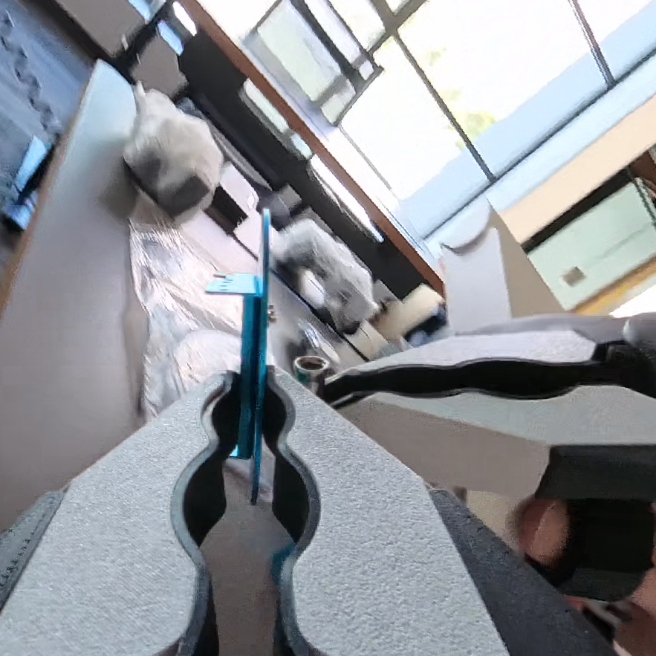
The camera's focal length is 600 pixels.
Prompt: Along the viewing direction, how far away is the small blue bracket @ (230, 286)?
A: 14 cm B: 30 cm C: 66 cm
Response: A: 14 cm

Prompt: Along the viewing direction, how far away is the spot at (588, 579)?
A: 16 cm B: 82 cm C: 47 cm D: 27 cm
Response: A: 16 cm

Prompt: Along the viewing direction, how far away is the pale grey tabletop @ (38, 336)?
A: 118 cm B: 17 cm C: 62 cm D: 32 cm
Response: D: 32 cm

